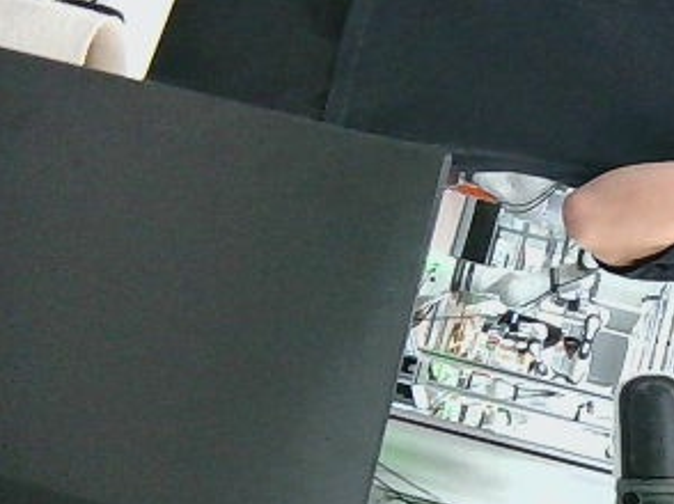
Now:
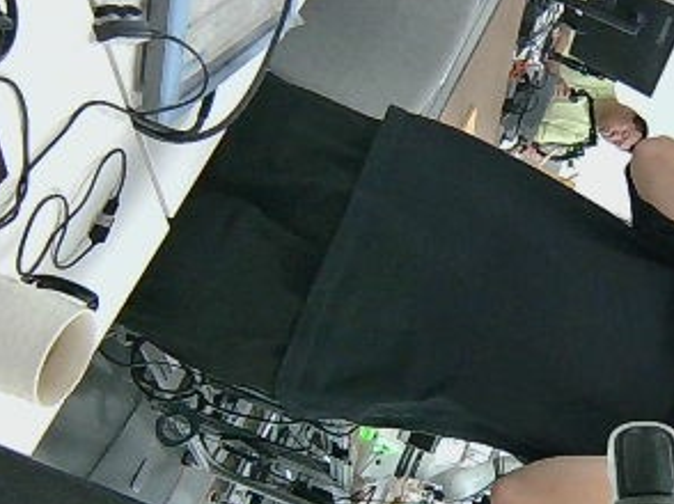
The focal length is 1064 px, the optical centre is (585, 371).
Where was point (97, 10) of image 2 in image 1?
out of view
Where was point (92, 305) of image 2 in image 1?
[120, 20]
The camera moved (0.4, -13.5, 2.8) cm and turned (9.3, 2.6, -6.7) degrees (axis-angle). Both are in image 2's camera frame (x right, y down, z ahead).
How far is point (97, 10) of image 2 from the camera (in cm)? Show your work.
Same point in image 1: out of view, so can't triangulate
Estimated depth ≈ 83.1 cm
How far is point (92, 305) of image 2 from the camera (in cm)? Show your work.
Same point in image 1: (120, 20)
Lens distortion: small
Corrected for the turn = (120, 20) rotated by (-9.3, -2.6, 6.7) degrees = (117, 145)
Shift in y = 145 - 305 = -160 px
Pixels from centre = 145 - 371 = -226 px
Depth = (focal length × move down - pixels from centre × move ahead) / shift = (1064 × (-13.5) - (-226) × 2.8) / (-160) = (-14364 - (-632.8)) / (-160) = -13731.2 / (-160) = 85.8 cm
